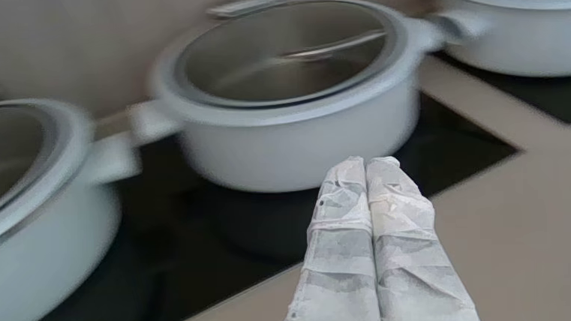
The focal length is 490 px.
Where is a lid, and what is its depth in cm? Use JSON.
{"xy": [305, 48], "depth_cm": 75.7}
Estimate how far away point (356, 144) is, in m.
0.564
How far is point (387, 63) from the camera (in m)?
0.551
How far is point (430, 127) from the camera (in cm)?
65.9
